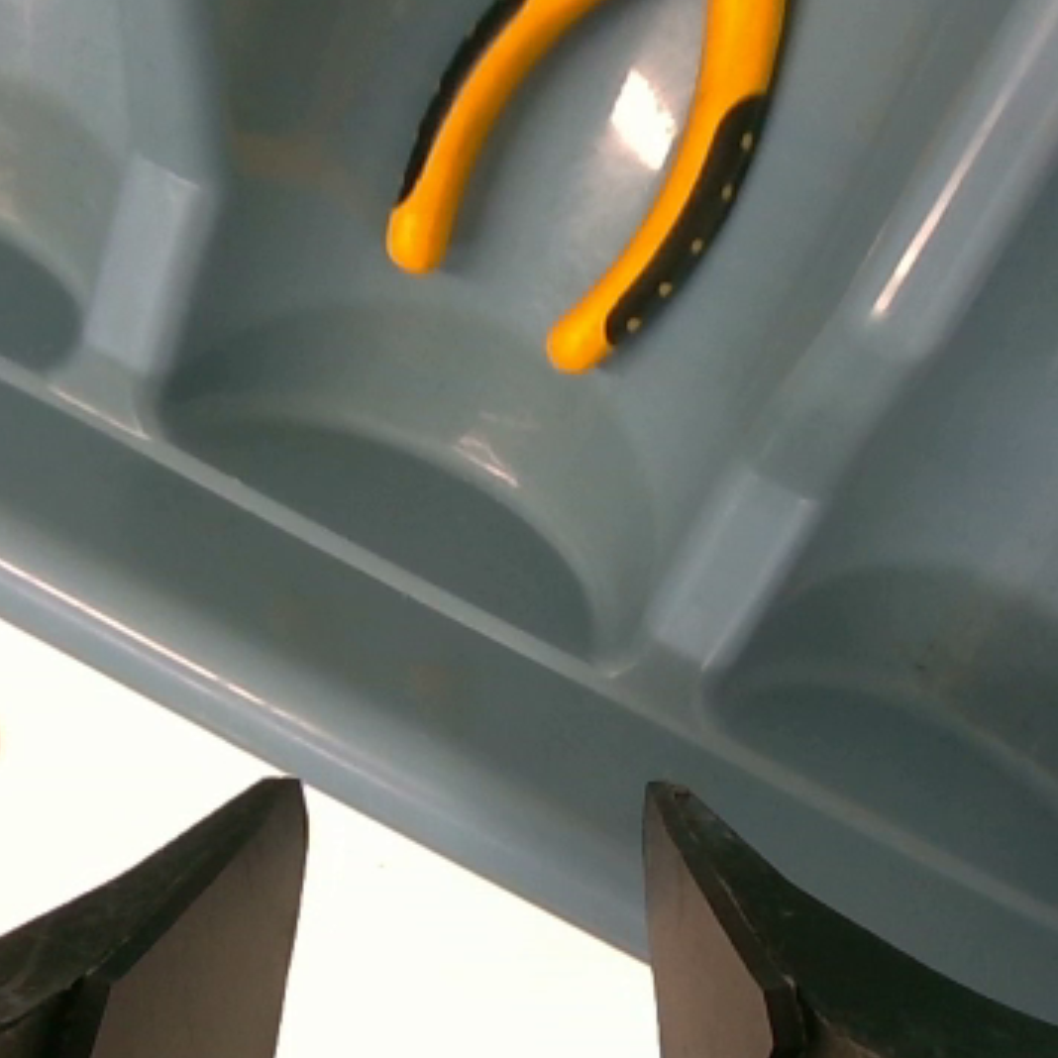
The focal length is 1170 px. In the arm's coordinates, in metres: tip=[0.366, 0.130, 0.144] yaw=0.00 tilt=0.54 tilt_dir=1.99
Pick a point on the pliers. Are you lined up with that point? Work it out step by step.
Pliers: pixel (616, 307)
Going straight down, the gripper lands at: (607, 575)
Gap right in the image ~ 0.000 m
Gap up in the image ~ 0.053 m
Image right, in the arm's axes = (cos(yaw), sin(yaw)) = (cos(0.00), sin(0.00)) = (1.000, 0.000)
Image up, in the arm's axes = (-sin(yaw), cos(yaw)) = (0.000, 1.000)
Move = gap right * image right + gap up * image up = 0.000 * (1.000, 0.000) + 0.053 * (0.000, 1.000) = (0.000, 0.053) m
New position = tip + move = (0.366, 0.130) + (0.000, 0.053) = (0.366, 0.183) m
Length of the move = sqrt(0.000**2 + 0.053**2) = 0.053 m
Lined up (within 0.02 m)? 0.053 >= 0.02, so no
